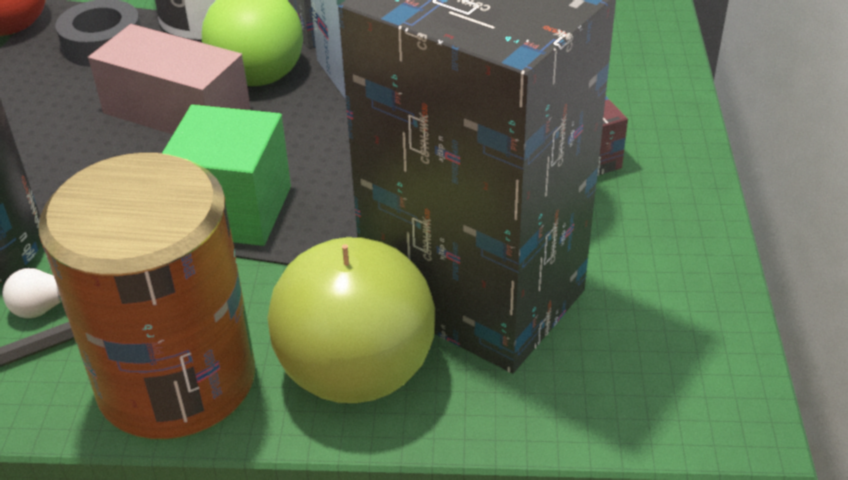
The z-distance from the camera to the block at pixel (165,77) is 0.631 m.
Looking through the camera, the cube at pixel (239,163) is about 0.554 m away.
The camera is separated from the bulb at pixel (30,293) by 0.534 m.
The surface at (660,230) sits 0.589 m from the camera.
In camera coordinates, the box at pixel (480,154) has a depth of 0.443 m.
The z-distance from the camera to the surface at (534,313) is 0.507 m.
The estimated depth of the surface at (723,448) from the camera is 0.482 m.
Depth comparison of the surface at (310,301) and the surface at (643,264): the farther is the surface at (643,264).
